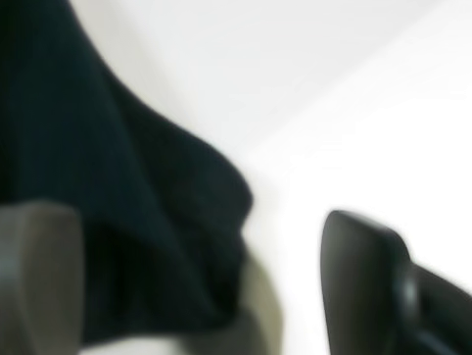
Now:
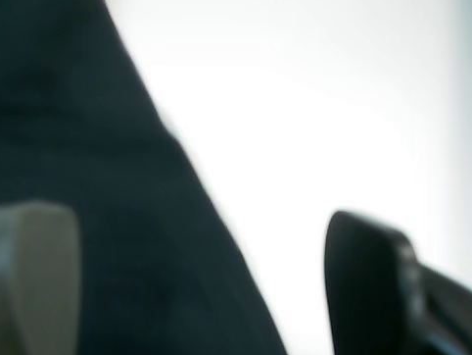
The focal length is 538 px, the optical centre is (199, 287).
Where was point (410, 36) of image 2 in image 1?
out of view
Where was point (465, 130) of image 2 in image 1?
out of view
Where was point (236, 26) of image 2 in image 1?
out of view
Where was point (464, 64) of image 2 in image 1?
out of view
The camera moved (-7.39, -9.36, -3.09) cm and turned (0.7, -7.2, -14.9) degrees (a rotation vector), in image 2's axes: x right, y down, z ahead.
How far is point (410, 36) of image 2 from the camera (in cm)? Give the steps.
Match in image 1: out of view, so can't triangulate
Depth by eye ≈ 20.8 cm
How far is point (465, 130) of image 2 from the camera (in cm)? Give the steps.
Match in image 1: out of view, so can't triangulate
Depth by eye ≈ 20.1 cm
